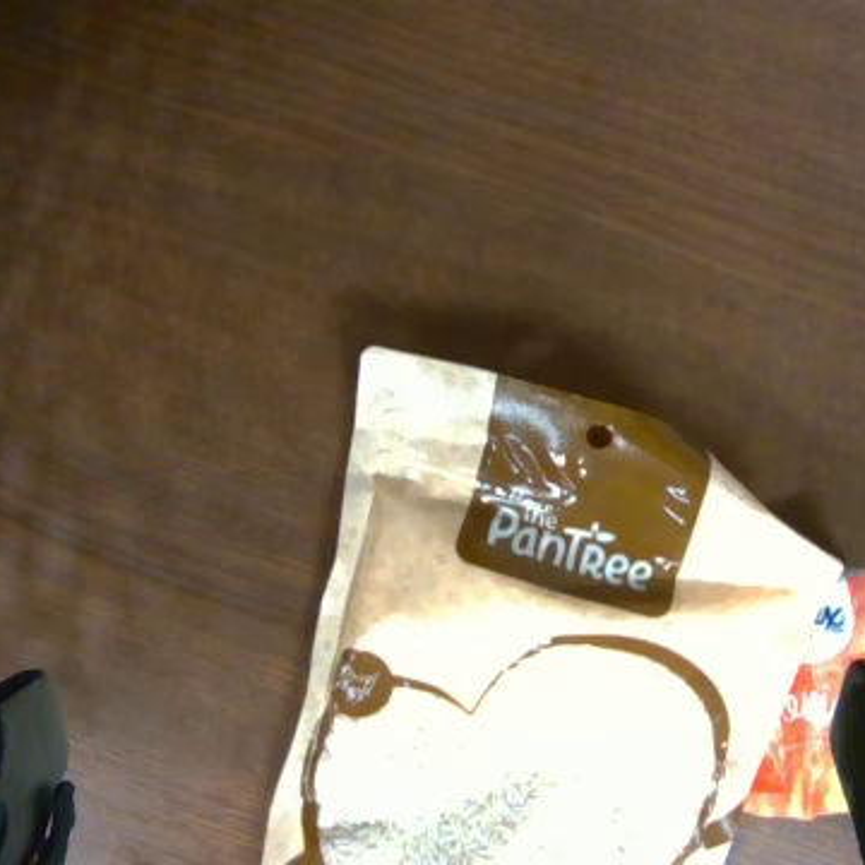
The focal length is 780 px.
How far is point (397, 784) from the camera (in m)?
0.261
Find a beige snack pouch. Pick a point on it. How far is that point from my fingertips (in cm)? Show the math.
Where the fingertips would meet: pixel (446, 711), depth ≈ 9.5 cm
Beige snack pouch: pixel (573, 597), depth ≈ 24.5 cm
Ahead = object depth - fingertip depth = 24.5 - 9.5 = 15.0 cm
Right of the fingertips ≈ 3.8 cm
Down from the fingertips ≈ 1.7 cm
Distance = sqrt(ahead^2 + right^2 + down^2) = sqrt(15.0^2 + 3.8^2 + 1.7^2) = 15.6 cm
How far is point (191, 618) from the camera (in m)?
0.273
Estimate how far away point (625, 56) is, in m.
0.276
